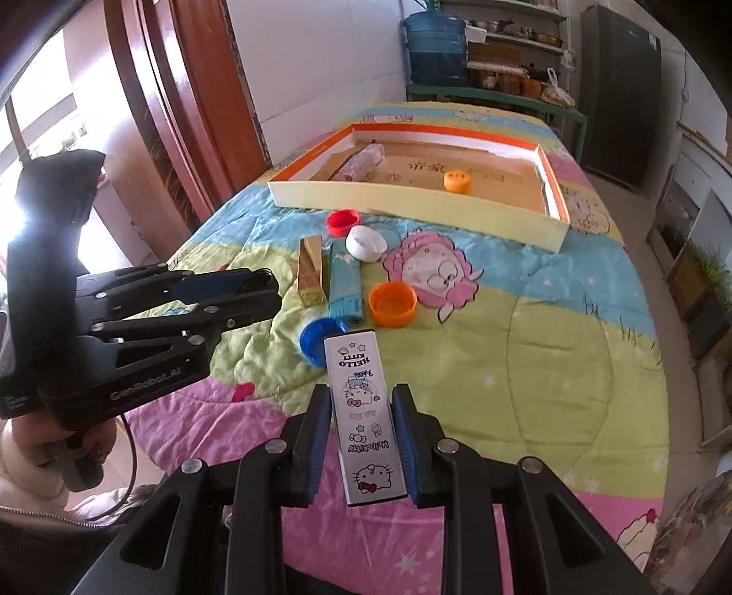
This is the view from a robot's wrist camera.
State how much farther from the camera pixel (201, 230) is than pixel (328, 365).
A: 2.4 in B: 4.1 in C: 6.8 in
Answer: C
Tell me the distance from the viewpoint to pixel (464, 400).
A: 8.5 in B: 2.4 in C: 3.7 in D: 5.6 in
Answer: D
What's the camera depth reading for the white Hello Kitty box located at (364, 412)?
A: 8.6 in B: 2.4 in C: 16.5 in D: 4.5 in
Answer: D
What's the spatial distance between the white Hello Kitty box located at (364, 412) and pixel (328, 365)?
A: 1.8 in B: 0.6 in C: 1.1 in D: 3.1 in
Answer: C
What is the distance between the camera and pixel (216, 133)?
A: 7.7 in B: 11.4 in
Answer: B
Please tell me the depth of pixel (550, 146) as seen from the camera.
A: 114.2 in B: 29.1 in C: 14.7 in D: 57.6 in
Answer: C
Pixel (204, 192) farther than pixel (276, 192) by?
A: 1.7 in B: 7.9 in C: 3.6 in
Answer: C
